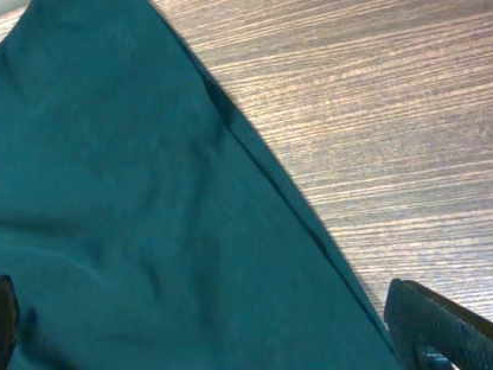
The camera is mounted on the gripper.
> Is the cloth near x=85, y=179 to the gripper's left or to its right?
left
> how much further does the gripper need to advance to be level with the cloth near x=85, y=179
around 20.1 cm
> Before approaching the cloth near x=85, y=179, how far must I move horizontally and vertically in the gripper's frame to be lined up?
left: 10.1 cm, down: 7.5 cm
